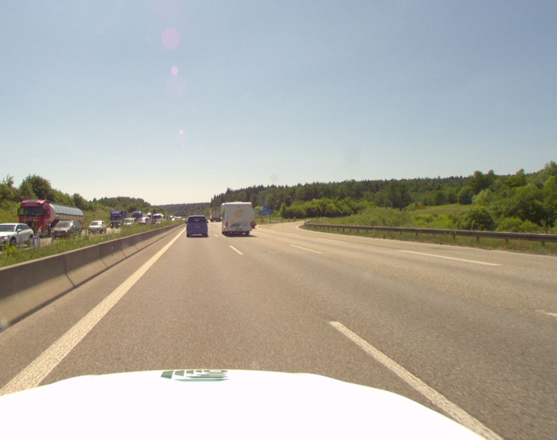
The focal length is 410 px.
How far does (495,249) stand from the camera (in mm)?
20847

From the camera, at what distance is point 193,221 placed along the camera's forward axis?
109 feet

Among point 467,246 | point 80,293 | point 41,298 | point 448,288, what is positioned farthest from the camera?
point 467,246

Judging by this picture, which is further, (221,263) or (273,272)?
(221,263)

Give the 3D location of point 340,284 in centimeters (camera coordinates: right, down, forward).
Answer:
(127, 145, 987)

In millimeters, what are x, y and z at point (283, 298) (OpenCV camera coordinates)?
(24, 1472, 7984)

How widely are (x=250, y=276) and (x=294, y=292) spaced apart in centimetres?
255

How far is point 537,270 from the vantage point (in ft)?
43.4

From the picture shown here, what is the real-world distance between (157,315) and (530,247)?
61.5 feet

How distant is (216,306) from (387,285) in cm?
431

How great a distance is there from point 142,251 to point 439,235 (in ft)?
61.0

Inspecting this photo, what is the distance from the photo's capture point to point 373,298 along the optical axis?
818 centimetres

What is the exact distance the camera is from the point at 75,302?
7004 mm

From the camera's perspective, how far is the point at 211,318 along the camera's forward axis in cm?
616

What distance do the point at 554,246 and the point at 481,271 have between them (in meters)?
8.68

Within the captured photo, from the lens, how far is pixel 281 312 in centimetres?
662

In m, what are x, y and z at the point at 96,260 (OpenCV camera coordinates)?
(-5.38, 1.20, 11.20)

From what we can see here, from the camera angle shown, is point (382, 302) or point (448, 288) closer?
point (382, 302)

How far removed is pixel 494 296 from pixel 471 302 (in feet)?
2.94

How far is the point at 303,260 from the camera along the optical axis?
49.8 feet

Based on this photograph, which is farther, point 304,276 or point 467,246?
point 467,246

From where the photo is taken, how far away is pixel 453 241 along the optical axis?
2525 cm

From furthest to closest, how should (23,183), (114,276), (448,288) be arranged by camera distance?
(23,183)
(114,276)
(448,288)
